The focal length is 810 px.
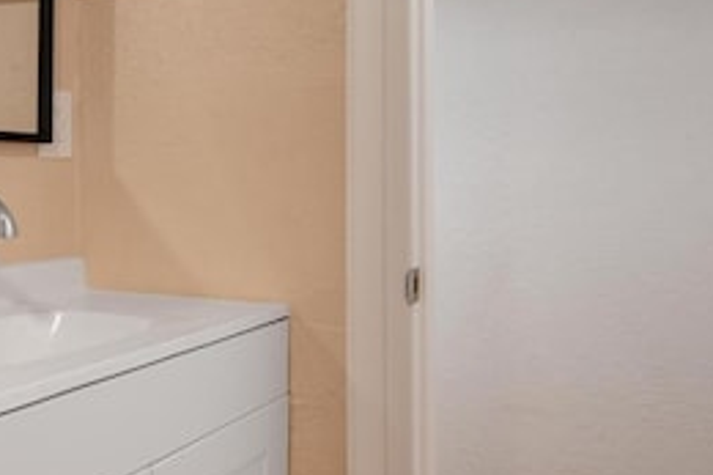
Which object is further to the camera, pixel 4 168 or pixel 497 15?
pixel 497 15

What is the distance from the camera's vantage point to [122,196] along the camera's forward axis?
171 centimetres

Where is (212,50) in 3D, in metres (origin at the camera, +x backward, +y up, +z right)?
(-1.59, 0.38, -0.29)

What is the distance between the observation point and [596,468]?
2573mm

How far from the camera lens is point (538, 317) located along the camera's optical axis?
8.53ft

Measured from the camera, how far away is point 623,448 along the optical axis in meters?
2.53

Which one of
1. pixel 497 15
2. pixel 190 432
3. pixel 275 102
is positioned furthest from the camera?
pixel 497 15

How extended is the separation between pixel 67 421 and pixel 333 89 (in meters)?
0.77

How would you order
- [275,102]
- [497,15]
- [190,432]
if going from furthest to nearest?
[497,15], [275,102], [190,432]

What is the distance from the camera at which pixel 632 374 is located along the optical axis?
250 centimetres

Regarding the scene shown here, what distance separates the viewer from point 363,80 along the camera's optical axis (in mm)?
1471

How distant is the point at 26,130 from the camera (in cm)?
161

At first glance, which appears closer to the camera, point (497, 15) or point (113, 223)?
point (113, 223)

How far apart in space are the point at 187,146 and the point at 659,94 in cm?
147

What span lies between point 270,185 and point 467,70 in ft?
4.13

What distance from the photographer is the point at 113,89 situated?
5.54 feet

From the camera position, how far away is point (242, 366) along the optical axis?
1.43 meters

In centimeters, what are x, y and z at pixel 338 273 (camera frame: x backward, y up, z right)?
(-154, -6, -3)

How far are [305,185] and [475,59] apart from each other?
1263 mm

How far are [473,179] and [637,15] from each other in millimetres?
708

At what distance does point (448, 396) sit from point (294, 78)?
1.51 metres

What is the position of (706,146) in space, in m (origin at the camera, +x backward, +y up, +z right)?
(-2.36, 0.27, 1.01)
